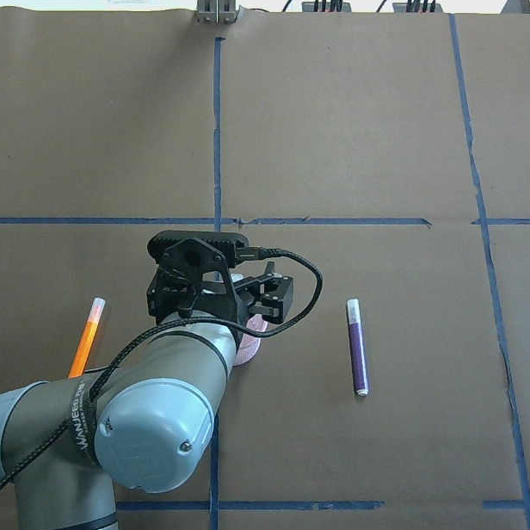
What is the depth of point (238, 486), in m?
0.762
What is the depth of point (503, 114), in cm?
97.2
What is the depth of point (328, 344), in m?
0.830
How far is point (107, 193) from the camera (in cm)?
91.2
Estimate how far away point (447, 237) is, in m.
0.893
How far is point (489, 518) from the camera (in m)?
0.754
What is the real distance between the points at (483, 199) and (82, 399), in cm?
71.6
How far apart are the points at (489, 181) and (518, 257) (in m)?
0.130
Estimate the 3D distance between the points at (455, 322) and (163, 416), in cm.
57.8
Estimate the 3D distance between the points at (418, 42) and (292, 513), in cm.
78.9
